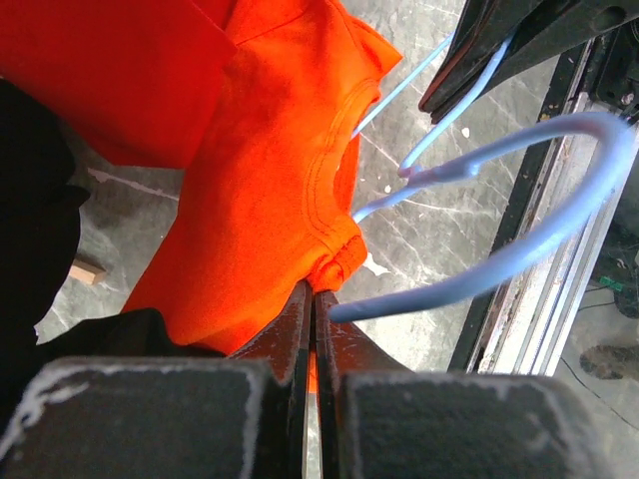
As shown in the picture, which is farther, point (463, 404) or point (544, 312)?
point (544, 312)

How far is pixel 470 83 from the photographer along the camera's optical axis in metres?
0.172

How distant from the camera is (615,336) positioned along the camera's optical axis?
1.051 m

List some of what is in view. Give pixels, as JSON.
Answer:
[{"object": "hanger", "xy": [530, 239]}, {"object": "t-shirt", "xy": [270, 200]}]

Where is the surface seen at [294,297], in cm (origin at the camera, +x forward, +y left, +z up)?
(12.1, 0.8, -1.7)

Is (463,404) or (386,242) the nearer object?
(463,404)

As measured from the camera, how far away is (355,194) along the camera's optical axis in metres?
0.419

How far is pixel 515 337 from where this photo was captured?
445mm

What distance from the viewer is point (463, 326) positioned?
44.7 centimetres

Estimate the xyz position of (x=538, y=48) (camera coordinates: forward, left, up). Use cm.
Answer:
(15.0, -8.5, 7.5)

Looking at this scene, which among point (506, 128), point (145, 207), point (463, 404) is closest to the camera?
point (463, 404)

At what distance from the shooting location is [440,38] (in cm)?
41.7

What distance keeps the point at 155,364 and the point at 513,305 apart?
1.579 ft

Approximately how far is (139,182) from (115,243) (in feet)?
0.224

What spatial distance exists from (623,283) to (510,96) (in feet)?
2.362

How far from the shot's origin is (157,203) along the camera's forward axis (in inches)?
15.77

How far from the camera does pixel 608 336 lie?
1046mm

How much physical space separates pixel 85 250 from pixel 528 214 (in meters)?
0.485
